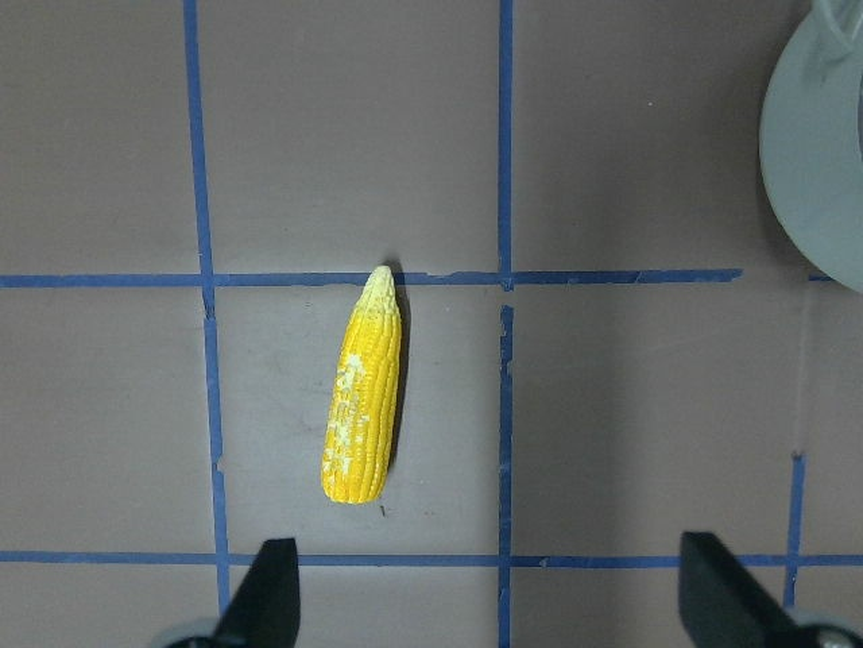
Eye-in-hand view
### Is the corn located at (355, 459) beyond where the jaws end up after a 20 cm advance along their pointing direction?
yes

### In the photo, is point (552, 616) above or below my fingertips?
In the photo, point (552, 616) is below the fingertips.

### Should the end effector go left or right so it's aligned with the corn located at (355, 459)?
Pretty sure it's left.

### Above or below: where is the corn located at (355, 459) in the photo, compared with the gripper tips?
The corn located at (355, 459) appears above the gripper tips in the photo.

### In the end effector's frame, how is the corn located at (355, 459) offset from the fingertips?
You'd move 7.5 cm to the left, 7.8 cm down and 30.4 cm forward.

